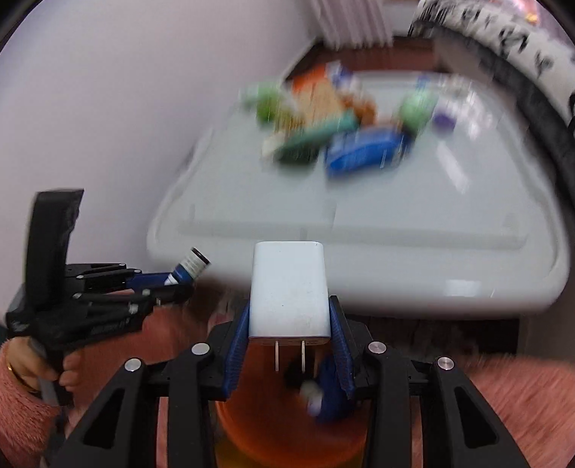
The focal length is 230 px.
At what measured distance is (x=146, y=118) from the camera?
0.533 m

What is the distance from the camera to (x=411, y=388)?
5.7cm

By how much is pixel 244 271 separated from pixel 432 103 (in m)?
0.417

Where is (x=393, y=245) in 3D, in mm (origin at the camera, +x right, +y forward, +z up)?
(108, 220, -11)

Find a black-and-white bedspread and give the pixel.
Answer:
[515,45]

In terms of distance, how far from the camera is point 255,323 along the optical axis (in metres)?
0.099

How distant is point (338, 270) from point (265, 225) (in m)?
0.111

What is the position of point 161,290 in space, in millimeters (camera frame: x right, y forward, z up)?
(-102, 166, -45)

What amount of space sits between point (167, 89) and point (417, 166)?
732 millimetres

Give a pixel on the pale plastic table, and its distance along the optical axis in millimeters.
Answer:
[402,219], 231 millimeters

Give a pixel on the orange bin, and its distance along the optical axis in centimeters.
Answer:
(288, 421), 34.4 centimeters

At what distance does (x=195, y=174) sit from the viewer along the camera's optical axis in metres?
0.421

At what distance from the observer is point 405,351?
423mm

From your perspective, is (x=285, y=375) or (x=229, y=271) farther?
(x=285, y=375)

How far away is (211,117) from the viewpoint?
768 mm

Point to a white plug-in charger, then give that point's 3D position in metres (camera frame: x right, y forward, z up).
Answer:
(289, 288), at (0.001, 0.108, -0.026)

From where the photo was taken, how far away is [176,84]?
1.939ft

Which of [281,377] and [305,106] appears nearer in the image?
[305,106]

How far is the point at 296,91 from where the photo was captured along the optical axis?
326 mm

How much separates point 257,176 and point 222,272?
0.155 m

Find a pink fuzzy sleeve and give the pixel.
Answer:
[14,402]

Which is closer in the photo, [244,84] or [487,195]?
[487,195]
